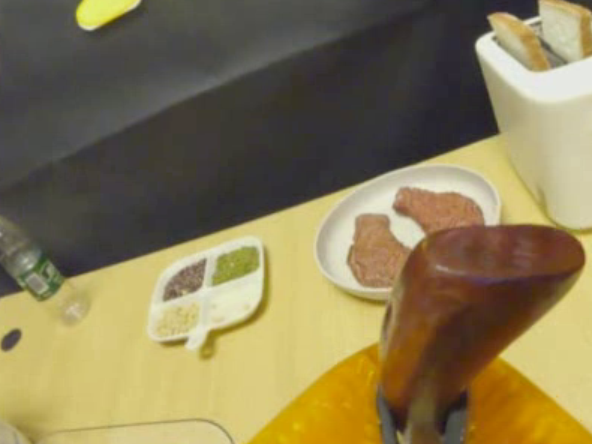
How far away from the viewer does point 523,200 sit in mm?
448

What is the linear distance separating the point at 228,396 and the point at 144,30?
54.4 centimetres

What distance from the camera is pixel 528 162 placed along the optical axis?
15.78 inches

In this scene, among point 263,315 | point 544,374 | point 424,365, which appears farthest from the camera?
point 263,315

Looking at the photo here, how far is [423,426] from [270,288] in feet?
1.400

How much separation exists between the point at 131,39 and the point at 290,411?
0.664 m

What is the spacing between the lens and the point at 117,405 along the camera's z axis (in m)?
0.465

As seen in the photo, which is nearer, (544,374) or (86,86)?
(544,374)

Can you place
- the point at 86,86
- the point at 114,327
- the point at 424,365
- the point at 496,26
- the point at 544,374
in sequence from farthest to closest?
the point at 86,86
the point at 114,327
the point at 496,26
the point at 544,374
the point at 424,365

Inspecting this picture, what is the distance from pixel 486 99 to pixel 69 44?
2.122 ft

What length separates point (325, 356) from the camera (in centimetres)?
41.3

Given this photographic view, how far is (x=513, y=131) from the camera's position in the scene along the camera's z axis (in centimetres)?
41.7

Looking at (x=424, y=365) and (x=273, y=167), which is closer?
(x=424, y=365)

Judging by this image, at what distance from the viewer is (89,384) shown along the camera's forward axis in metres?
0.513

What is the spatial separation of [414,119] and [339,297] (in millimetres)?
347

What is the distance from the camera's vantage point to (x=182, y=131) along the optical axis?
2.257 ft

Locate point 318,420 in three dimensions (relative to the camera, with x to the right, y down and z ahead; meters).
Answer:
(0.003, 0.055, 0.109)

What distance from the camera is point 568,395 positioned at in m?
0.268

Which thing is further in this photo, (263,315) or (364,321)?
(263,315)

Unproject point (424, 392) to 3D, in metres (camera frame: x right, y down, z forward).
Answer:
(0.027, 0.044, 0.100)

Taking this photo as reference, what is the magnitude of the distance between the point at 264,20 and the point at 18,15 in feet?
1.377

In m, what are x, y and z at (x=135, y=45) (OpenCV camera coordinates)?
(-0.247, -0.273, 0.632)

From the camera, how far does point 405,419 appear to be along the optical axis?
0.108 m
